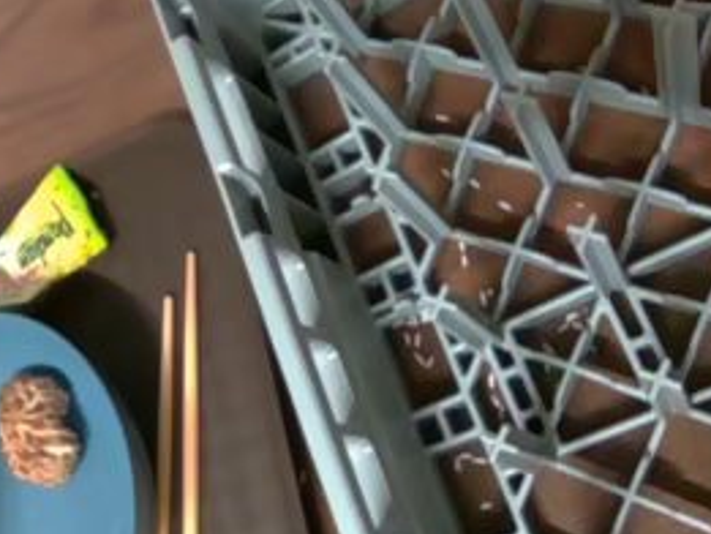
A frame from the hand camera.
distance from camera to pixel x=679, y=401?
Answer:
13.5 inches.
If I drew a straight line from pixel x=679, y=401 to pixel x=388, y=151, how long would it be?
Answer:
6.4 inches.
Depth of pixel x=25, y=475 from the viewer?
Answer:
17.1 inches.
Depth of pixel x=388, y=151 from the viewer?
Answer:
16.1 inches.
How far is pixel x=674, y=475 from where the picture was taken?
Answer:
13.7 inches.
